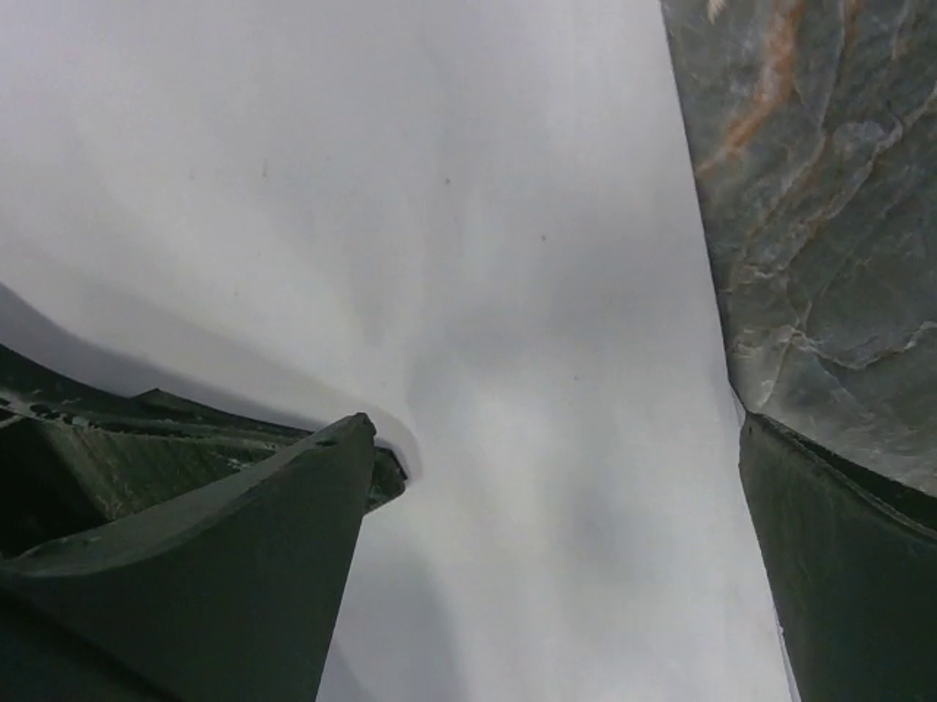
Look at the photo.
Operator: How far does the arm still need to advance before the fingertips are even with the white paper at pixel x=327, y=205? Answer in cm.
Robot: about 7 cm
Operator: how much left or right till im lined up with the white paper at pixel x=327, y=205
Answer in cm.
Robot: 7 cm to the left
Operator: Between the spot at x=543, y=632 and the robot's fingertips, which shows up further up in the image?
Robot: the robot's fingertips
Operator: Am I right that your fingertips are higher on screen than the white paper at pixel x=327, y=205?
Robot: no
